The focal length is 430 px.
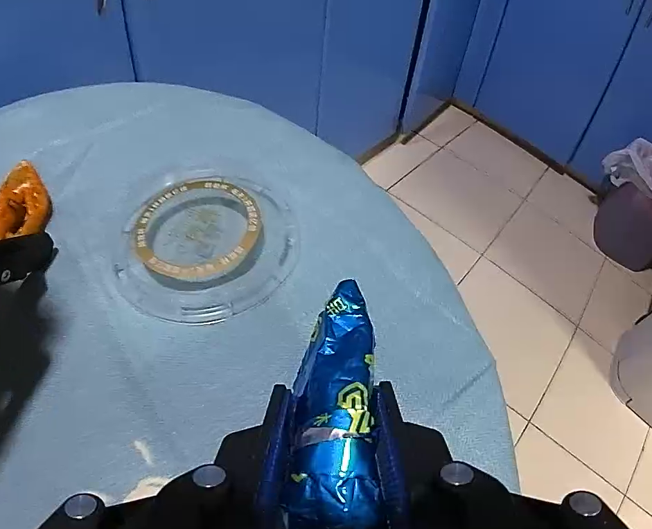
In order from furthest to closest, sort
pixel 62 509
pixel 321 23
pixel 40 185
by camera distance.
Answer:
pixel 321 23 > pixel 40 185 > pixel 62 509

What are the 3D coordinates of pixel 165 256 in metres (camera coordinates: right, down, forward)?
(-0.070, -0.004, 0.177)

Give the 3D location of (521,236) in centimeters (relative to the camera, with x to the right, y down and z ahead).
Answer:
(51.9, -7.9, 104.8)

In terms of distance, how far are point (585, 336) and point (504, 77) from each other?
0.84 m

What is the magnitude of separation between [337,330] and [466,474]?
0.05 metres

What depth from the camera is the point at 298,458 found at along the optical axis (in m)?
0.09

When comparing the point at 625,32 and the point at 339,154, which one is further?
the point at 625,32

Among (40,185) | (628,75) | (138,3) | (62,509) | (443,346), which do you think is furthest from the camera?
(628,75)

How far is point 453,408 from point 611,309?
104.9cm

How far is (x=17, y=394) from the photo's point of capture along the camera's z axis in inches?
5.19

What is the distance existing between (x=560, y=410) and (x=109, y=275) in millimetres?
879

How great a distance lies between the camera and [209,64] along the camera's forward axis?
0.56 metres

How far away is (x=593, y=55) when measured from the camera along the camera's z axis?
0.93 metres

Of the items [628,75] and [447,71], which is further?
[447,71]

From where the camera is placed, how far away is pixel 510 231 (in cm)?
105.2

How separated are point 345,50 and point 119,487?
33.19 inches

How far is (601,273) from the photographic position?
3.266ft

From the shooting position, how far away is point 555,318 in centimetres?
89.5

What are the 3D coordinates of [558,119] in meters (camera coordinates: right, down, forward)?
(0.726, -0.465, 1.138)

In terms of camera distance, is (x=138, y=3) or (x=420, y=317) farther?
(x=138, y=3)

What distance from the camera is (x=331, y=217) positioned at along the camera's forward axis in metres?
0.20

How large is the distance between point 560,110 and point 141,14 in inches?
46.74

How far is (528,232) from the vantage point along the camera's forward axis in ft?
3.47
